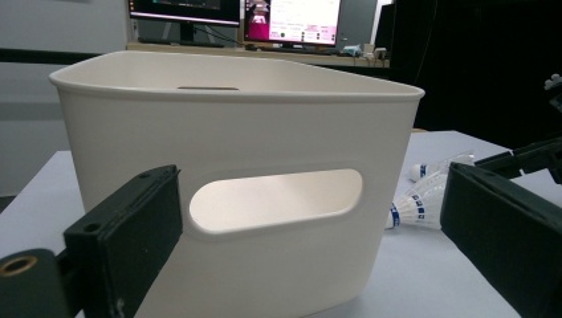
> Is the gap between the camera and the white bin located at (232,119) smaller than 0.2 meters? (Y/N)
Y.
> Is the gap between the camera and the spot at pixel (306,53) smaller than 0.7 meters? (Y/N)
N.
> Is the gap between the camera and the spot at pixel (379,229) smaller than 0.07 meters? (Y/N)
N.
> Is the gap between the camera and the spot at pixel (113,143) smaller than 0.08 meters? (Y/N)
N.
